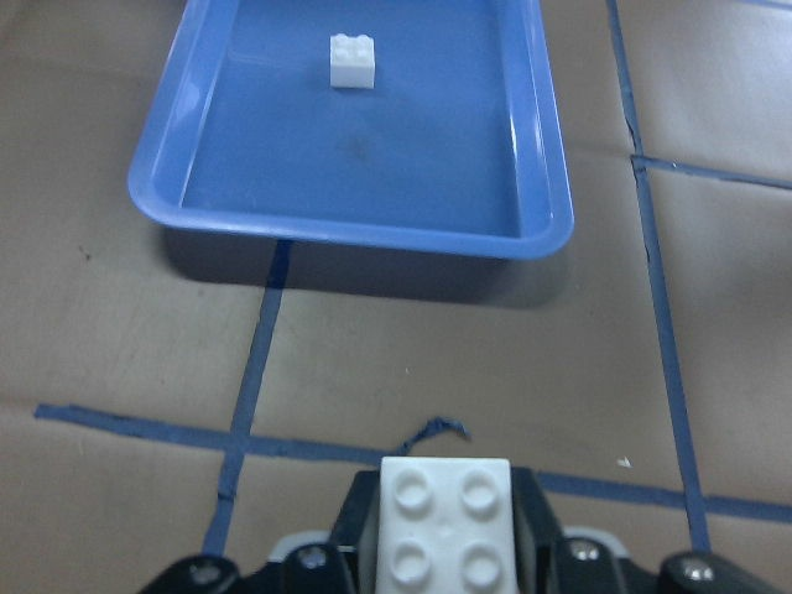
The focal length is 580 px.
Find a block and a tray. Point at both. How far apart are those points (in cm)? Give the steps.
Block: at (447, 529), depth ≈ 13.4 cm
Tray: at (441, 160), depth ≈ 40.3 cm
Difference across the image ≈ 15.1 cm
Depth difference = 40.3 - 13.4 = 26.9 cm
Total distance = sqrt(difference across the image^2 + depth difference^2) = sqrt(15.1^2 + 26.9^2) = 30.8 cm
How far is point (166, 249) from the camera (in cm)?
34.1
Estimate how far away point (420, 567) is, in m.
0.13
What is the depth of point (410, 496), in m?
0.14
